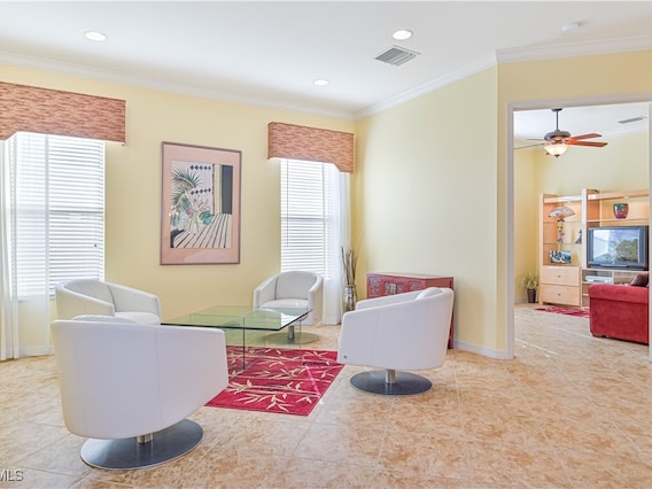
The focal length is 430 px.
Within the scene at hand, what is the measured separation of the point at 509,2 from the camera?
3.35 meters

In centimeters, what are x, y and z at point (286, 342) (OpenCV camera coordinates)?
(-45, 111, 489)

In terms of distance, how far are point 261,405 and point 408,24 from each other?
328 centimetres

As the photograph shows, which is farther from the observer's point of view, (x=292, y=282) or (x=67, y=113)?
(x=292, y=282)

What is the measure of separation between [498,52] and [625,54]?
3.57 ft

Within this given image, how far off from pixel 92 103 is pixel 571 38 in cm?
472

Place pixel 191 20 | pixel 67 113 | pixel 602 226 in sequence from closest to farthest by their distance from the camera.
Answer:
pixel 191 20, pixel 67 113, pixel 602 226

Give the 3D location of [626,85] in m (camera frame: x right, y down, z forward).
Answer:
(2.75, -1.46, 4.06)

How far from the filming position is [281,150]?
564 cm

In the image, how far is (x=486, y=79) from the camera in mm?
4435

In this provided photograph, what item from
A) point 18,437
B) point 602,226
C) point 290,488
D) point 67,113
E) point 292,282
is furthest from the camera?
point 602,226

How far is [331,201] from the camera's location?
6.16 meters

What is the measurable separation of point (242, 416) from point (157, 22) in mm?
3202

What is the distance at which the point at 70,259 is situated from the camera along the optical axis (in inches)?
176

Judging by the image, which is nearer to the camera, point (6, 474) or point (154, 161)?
point (6, 474)

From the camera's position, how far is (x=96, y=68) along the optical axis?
179 inches

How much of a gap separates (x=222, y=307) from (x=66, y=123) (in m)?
2.54

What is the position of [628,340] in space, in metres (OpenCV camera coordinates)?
(3.53, 1.12, 5.18)

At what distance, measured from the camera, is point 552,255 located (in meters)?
8.44

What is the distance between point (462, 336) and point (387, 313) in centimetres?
197

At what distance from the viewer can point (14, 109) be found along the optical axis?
413 cm

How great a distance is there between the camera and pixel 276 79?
16.1ft

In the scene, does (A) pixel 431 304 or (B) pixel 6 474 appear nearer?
(B) pixel 6 474
